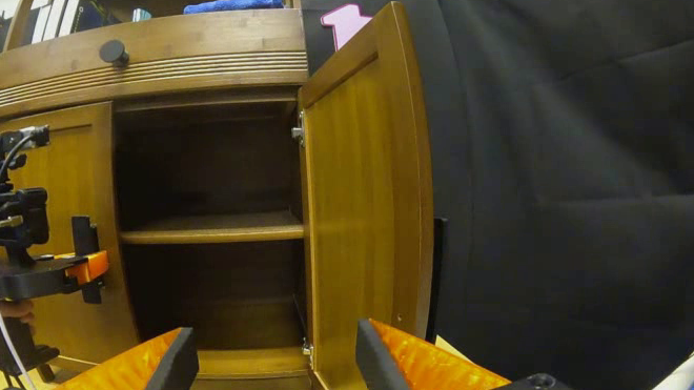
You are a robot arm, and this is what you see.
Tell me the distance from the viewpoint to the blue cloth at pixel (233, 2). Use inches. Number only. 18
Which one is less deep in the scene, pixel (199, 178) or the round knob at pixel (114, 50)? round knob at pixel (114, 50)
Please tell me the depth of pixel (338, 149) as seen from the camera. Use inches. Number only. 13
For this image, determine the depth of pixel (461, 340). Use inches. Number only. 44
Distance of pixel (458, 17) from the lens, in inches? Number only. 43
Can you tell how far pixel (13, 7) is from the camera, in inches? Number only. 27
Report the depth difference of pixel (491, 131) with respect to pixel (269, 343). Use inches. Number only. 17
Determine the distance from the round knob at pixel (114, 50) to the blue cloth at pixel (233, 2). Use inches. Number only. 9
